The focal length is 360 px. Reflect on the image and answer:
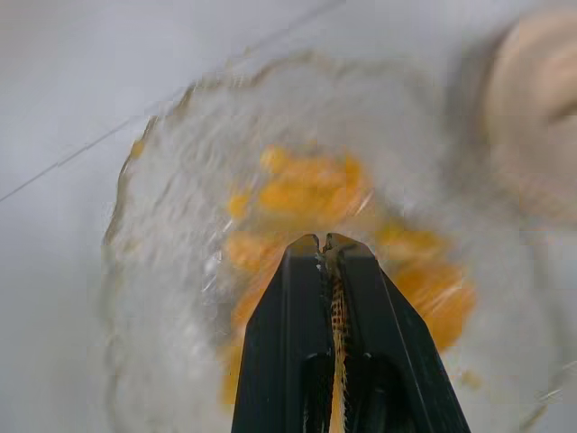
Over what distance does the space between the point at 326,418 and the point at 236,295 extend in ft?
0.42

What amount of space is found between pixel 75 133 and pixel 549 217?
0.921 feet

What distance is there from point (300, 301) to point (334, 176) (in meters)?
0.13

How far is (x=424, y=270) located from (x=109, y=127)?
0.20 meters

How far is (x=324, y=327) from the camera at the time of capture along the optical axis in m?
0.06

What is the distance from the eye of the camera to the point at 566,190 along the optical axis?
180mm

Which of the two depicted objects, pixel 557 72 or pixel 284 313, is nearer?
pixel 284 313

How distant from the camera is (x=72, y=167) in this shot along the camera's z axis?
0.696 feet

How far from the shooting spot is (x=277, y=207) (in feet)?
0.62

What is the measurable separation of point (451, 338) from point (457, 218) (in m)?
0.07

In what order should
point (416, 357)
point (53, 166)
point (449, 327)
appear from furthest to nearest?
1. point (53, 166)
2. point (449, 327)
3. point (416, 357)

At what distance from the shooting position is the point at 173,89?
0.21 meters

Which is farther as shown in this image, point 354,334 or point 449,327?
point 449,327

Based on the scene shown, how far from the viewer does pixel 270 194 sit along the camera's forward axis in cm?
19.1

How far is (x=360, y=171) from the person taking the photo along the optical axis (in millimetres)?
194

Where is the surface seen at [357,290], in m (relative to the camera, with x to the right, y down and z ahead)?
(0.014, 0.014, 0.069)

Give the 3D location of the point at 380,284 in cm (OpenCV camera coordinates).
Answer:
(1.9, 1.4, 7.1)

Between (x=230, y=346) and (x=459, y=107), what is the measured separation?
0.610 ft

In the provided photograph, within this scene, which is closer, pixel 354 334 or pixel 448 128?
pixel 354 334

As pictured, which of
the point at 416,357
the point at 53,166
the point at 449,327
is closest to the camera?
the point at 416,357

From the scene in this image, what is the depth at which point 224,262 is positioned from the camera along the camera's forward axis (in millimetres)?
189

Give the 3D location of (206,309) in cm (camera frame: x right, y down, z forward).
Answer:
(-4.3, 4.9, 18.9)

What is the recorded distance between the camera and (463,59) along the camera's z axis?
0.21 meters
